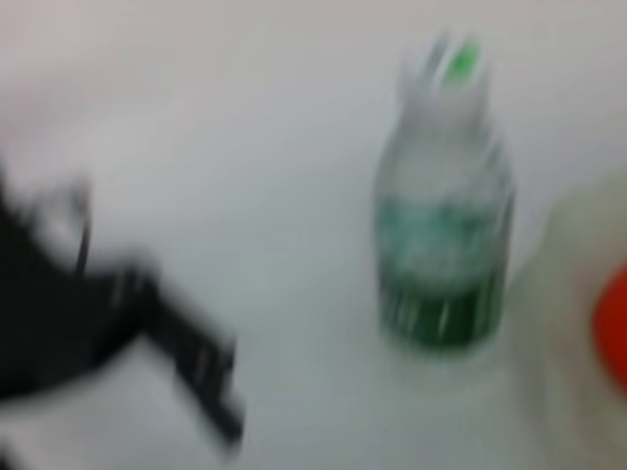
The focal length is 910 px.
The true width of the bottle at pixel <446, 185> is 6 centimeters.
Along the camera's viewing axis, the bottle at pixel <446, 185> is 35 centimeters out.
